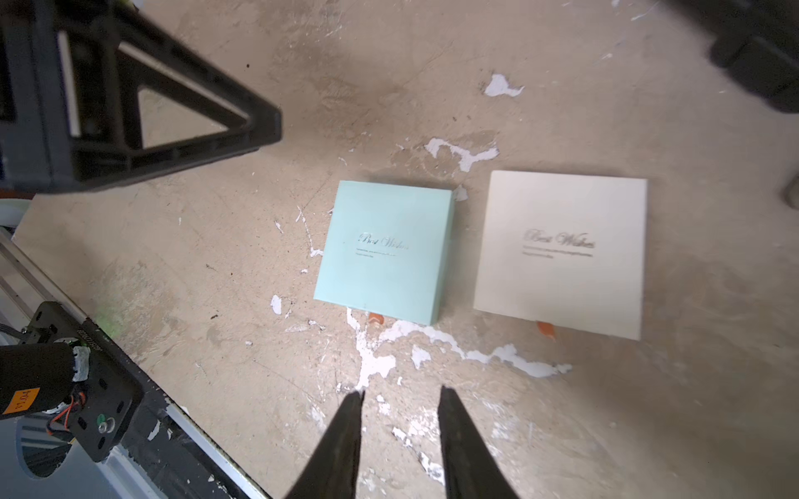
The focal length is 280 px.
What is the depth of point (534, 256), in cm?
18.0
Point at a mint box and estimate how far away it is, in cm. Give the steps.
Position in the image: (385, 255)
Edges: (374, 312), (401, 185)
Size in pixels = √((401 − 374)² + (312 − 185)²) = 130 px
Physical size ≈ 9.1 cm
Distance = focal length × physical size ÷ size in pixels = 280 × 9.1 ÷ 130 = 19.6 cm
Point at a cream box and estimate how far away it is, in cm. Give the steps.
Position in the image: (562, 255)
Edges: (556, 327), (569, 174)
Size in pixels = √((569 − 556)² + (327 − 174)²) = 154 px
Physical size ≈ 9.2 cm
Distance = focal length × physical size ÷ size in pixels = 280 × 9.2 ÷ 154 = 16.7 cm
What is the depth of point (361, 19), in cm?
30.5
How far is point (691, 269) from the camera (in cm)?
18.6
